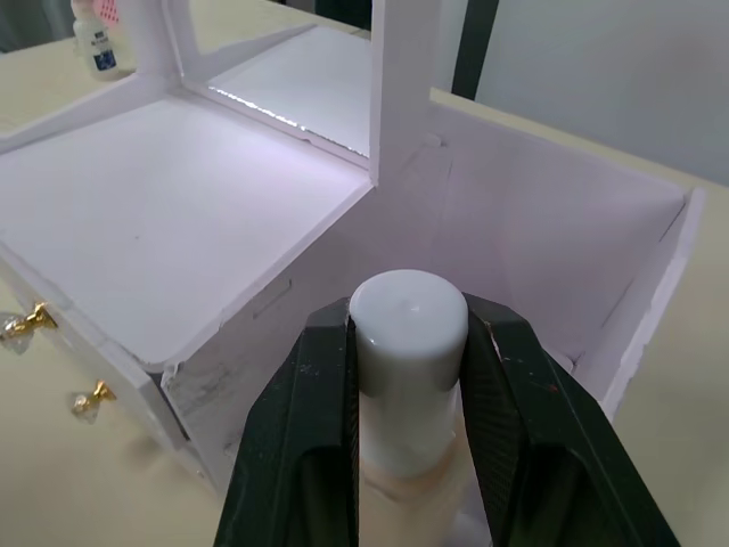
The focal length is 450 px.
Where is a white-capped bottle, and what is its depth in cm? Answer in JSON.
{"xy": [89, 29], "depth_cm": 51.1}
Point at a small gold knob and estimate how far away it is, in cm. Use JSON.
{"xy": [84, 403], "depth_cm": 20.3}
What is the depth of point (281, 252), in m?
0.159
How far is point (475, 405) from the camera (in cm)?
8.0
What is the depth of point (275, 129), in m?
0.224
